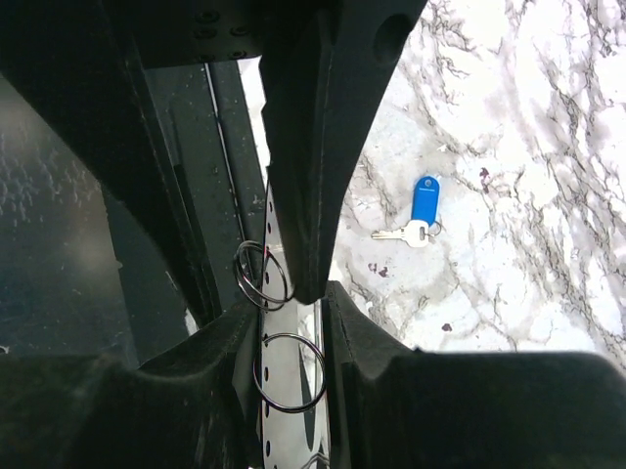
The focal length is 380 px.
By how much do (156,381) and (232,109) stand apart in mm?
370

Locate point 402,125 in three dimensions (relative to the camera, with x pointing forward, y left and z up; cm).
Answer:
(37.0, -8.4, 10.8)

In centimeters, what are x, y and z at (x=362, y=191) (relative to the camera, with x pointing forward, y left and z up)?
(36.8, -4.4, 4.4)

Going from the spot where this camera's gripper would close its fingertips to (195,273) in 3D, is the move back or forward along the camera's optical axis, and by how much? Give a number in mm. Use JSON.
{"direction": "back", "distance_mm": 55}

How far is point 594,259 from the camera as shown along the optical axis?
361 mm

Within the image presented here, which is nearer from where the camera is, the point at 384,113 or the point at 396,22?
the point at 396,22

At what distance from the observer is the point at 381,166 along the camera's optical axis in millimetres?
369

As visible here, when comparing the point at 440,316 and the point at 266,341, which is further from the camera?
the point at 440,316

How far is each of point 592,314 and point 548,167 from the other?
0.146m

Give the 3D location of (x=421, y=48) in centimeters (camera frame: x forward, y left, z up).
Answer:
(37.2, -10.3, 18.5)

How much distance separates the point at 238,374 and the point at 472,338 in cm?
33.2

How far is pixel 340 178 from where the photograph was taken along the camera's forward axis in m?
0.092

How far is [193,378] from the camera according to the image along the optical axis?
0.178 feet

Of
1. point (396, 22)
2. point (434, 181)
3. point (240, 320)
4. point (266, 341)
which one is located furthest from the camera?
point (434, 181)

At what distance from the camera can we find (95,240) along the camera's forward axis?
370mm

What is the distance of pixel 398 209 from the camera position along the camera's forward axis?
367 millimetres

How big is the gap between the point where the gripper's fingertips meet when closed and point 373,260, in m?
0.225

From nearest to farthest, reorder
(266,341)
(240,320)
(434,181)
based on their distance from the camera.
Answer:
(240,320), (266,341), (434,181)

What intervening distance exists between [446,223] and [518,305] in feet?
0.340

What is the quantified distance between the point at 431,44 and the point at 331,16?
357mm

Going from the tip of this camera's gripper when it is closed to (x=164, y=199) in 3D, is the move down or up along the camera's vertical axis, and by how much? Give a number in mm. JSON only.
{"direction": "up", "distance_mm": 27}

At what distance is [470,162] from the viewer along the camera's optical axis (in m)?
0.367

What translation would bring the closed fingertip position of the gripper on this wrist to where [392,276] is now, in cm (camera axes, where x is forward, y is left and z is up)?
(21.6, -7.9, -1.7)

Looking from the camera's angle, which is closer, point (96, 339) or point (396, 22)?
point (396, 22)

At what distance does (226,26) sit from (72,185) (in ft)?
1.135

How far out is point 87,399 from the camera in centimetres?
3.5

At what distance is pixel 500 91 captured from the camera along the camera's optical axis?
0.369m
